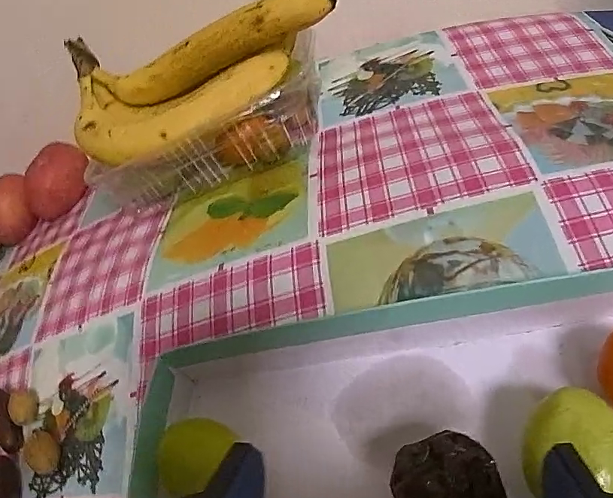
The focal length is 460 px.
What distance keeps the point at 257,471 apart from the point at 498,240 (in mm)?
165

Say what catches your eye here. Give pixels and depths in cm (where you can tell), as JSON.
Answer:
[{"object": "clear plastic box", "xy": [222, 144]}, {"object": "green fruit", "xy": [578, 444]}, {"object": "white tray", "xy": [552, 286], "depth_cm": 16.4}]

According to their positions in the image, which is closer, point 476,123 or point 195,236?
point 476,123

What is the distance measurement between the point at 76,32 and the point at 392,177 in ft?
1.235

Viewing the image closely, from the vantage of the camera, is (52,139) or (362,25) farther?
(52,139)

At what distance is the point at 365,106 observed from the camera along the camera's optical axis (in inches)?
13.65

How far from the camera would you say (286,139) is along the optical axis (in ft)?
1.055

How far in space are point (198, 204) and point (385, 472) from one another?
0.773 ft

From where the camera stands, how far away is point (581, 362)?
0.162 metres

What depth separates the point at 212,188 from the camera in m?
0.343

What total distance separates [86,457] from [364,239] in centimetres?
20.7

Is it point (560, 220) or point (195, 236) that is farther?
point (195, 236)

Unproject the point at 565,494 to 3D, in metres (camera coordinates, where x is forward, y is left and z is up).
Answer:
(0.075, -0.053, -0.050)

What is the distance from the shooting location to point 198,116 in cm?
30.2

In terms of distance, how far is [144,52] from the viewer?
426mm

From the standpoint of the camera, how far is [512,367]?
0.569 feet

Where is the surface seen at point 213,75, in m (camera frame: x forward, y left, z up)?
(0.339, 0.076, 0.136)

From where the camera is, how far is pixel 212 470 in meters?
0.160
